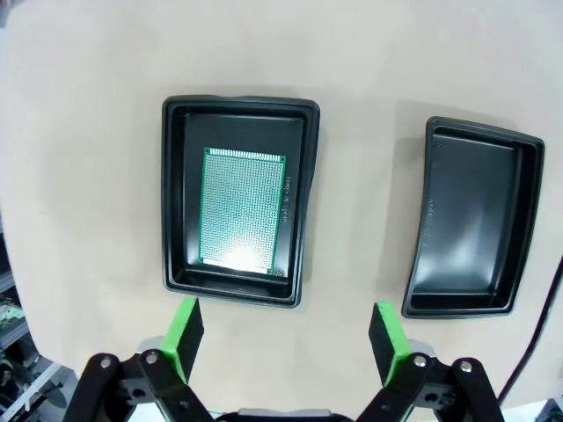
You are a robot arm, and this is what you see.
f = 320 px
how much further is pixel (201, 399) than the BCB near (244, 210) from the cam approximately 74 millimeters
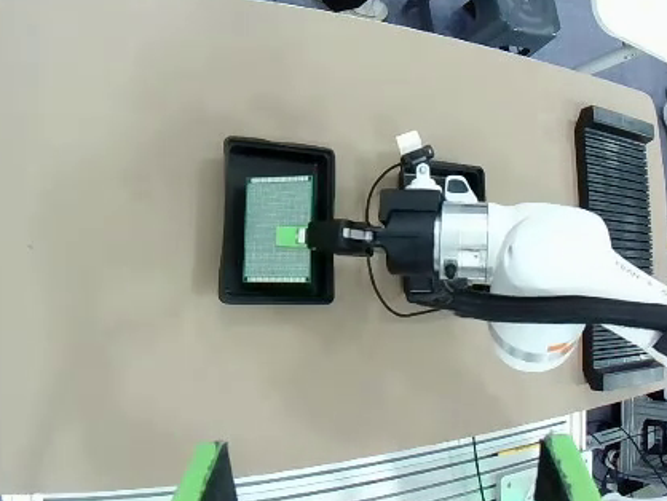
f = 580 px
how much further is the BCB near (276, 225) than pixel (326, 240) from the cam approximately 110 millimeters
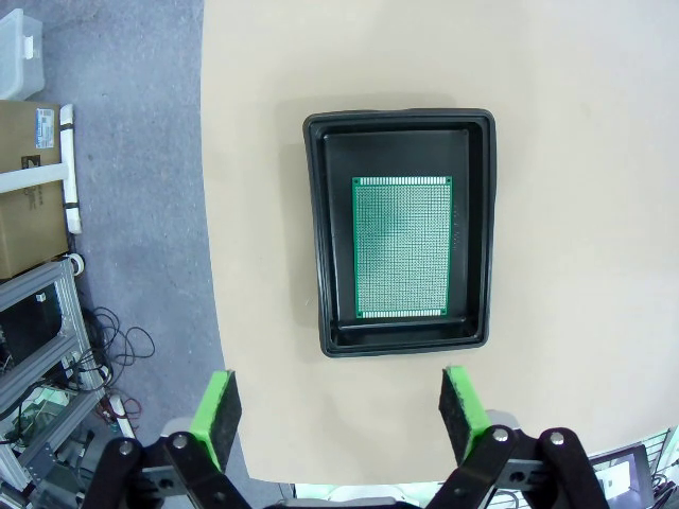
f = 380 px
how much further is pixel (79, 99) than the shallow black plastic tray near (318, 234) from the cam approximately 783 millimeters
